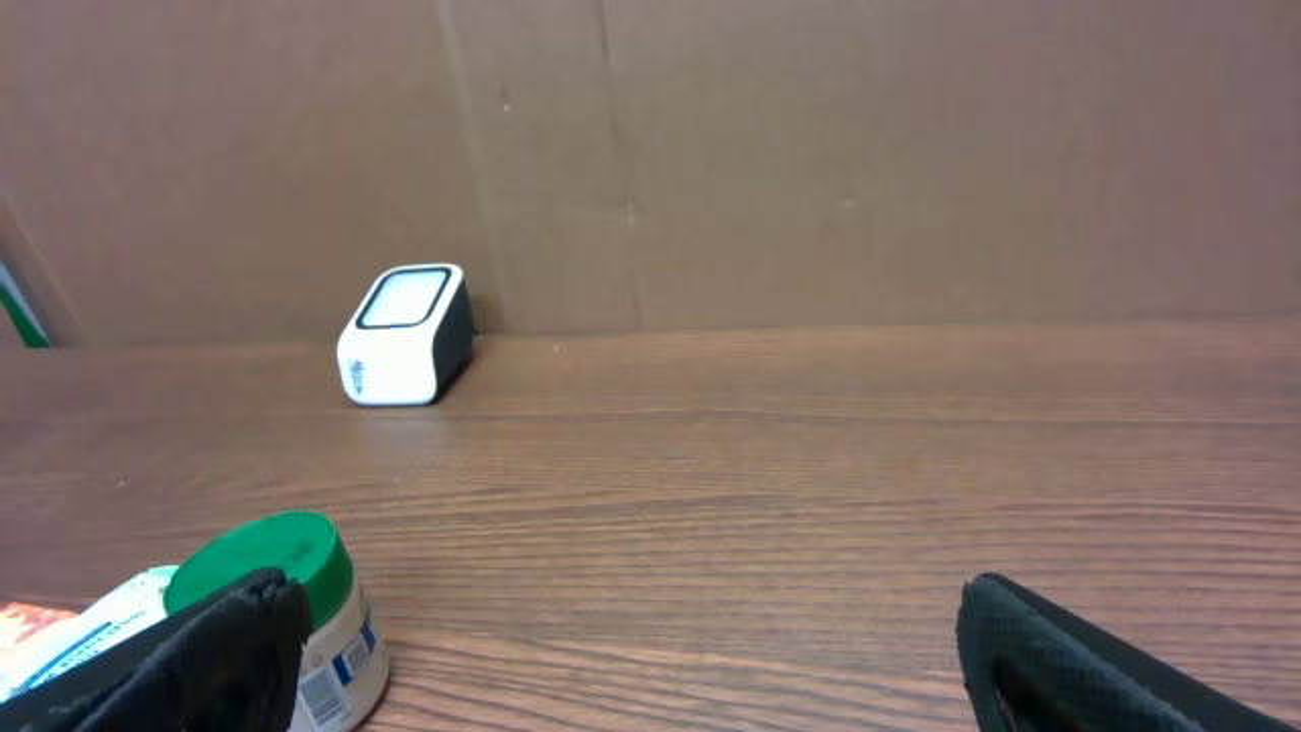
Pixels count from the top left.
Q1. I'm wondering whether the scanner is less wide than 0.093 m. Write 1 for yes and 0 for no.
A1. 0

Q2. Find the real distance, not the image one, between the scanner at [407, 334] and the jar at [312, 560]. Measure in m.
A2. ~0.314 m.

